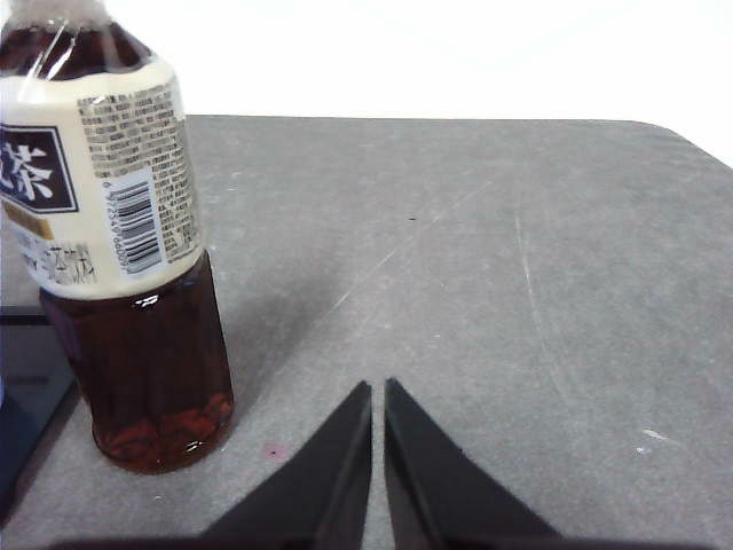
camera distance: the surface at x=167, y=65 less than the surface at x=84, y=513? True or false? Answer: True
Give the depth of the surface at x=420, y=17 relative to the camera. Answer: 617 millimetres from the camera.
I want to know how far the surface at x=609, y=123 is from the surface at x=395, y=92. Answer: Looks like 299 millimetres.
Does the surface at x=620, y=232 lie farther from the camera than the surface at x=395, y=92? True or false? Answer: False
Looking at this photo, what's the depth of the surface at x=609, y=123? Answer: Its depth is about 711 millimetres.
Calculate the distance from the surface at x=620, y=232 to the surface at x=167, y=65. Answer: About 393 millimetres.
